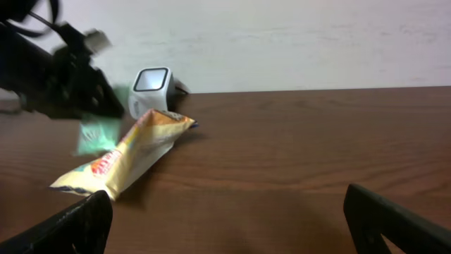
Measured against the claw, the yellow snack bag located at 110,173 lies left.
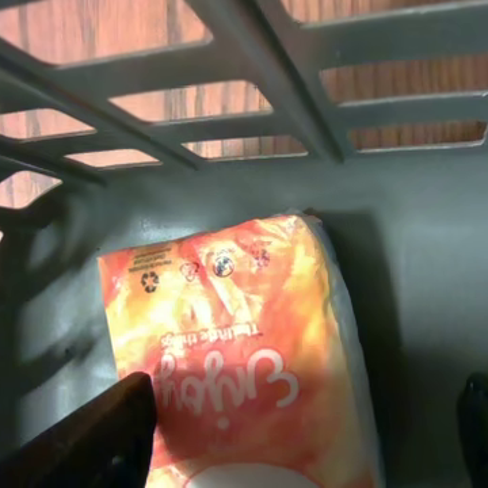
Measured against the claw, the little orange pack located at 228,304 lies left.
